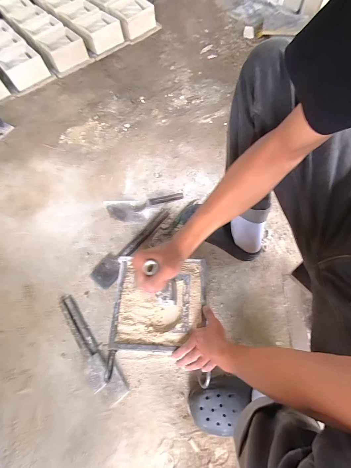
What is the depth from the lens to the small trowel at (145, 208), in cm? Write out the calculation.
Edge pixels: (105, 207), (183, 197)
Actual size parallel to the image plane ≈ 28.3 cm
Size in pixels = sqrt((183 - 105)^2 + (207 - 197)^2) = 79 px
Focal length ≈ 220 px
Depth = focal length * actual size / size in pixels = 220 * 28.3 / 79 = 78.8 cm
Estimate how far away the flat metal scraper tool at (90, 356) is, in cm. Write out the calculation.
Edge pixels: (59, 300), (119, 401)
Actual size parallel to the image plane ≈ 33.5 cm
Size in pixels = sqrt((119 - 59)^2 + (401 - 300)^2) = 117 px
Depth = focal length * actual size / size in pixels = 220 * 33.5 / 117 = 63.0 cm
